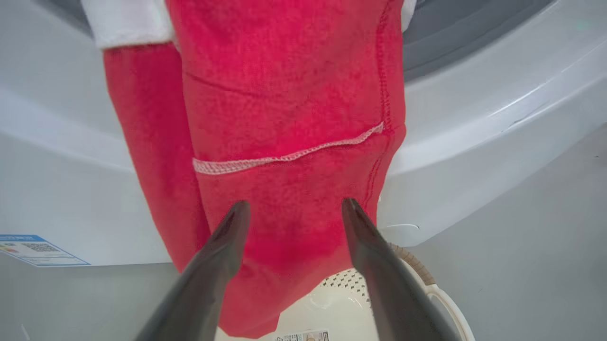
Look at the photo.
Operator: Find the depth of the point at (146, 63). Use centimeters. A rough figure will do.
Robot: It's 9 cm away.
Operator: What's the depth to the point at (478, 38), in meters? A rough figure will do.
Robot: About 0.13 m.
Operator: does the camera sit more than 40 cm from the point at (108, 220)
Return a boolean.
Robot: False
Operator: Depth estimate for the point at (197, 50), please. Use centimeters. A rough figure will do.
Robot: The point at (197, 50) sits about 9 cm away.
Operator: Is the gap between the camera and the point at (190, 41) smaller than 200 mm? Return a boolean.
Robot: True
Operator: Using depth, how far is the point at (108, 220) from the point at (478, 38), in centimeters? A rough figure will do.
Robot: 34 cm
